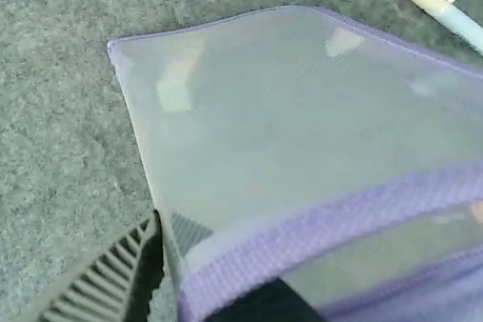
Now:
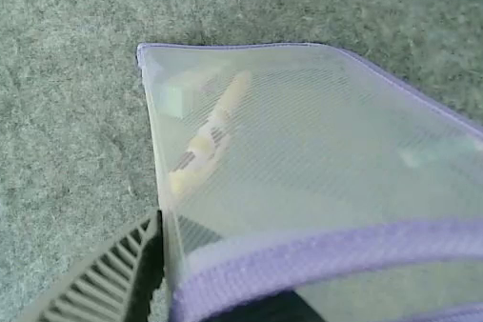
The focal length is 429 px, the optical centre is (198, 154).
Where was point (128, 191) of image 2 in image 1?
[114, 188]
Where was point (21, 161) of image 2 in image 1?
[5, 167]
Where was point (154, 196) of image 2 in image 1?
[142, 191]
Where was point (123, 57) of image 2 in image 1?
[98, 53]
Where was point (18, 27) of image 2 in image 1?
out of view
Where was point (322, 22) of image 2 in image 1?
out of view
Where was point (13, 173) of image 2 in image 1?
out of view
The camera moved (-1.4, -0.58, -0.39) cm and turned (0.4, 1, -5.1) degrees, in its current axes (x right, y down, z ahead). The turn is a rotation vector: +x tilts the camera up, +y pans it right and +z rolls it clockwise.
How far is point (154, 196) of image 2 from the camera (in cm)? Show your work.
Same point in image 1: (142, 191)
Lens distortion: small
With the camera's turn undone = (142, 191) rotated by (-0.4, -1, 5.1) degrees = (131, 189)
Disparity in x = 131 − 154 = -23 px
Pixels from centre = 131 − 198 = -67 px
Depth = (focal length × move right − pixels from centre × move ahead) ÷ disparity = (429 × (-1.4) − (-67) × (-0.39)) ÷ (-23) = (-600.6 − 26.13) ÷ (-23) = -626.73 ÷ (-23) = 27.2 cm
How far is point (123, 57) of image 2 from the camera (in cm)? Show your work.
Same point in image 1: (98, 53)
Lens distortion: small
With the camera's turn undone = (98, 53) rotated by (-0.4, -1, 5.1) degrees = (100, 47)
Disparity in x = 100 − 123 = -23 px
Pixels from centre = 100 − 198 = -98 px
Depth = (focal length × move right − pixels from centre × move ahead) ÷ disparity = (429 × (-1.4) − (-98) × (-0.39)) ÷ (-23) = (-600.6 − 38.22) ÷ (-23) = -638.82 ÷ (-23) = 27.8 cm
